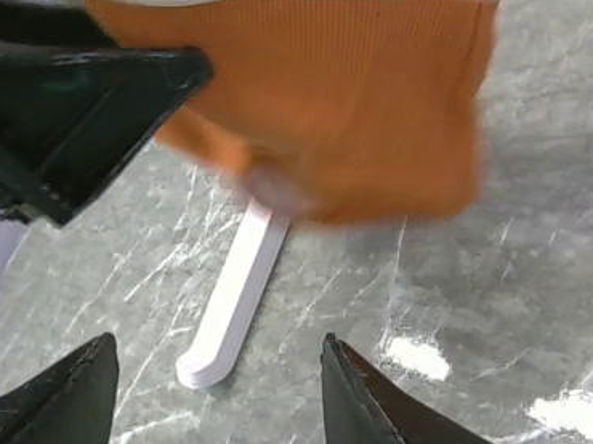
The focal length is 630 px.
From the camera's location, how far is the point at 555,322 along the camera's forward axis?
30.9 centimetres

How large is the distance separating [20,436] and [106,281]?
54.0cm

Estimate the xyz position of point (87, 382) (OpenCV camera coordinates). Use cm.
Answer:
(-4.0, 3.1, 11.6)

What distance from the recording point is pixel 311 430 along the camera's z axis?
0.376 metres

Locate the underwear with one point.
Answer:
[354, 104]

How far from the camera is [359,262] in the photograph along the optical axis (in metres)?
0.402

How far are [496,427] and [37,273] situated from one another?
573mm

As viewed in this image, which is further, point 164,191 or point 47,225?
point 47,225

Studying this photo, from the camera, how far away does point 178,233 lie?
1.801ft

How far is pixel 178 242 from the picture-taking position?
54.4cm

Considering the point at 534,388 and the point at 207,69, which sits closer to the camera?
the point at 207,69

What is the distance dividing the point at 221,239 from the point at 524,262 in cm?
24.6

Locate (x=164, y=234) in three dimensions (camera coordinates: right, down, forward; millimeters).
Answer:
(-120, 12, 562)

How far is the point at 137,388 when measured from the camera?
1.658ft

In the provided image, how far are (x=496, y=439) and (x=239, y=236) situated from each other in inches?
8.96

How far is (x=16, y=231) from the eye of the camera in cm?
80.2

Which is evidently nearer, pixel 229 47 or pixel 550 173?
pixel 229 47

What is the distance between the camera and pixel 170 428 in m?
0.459
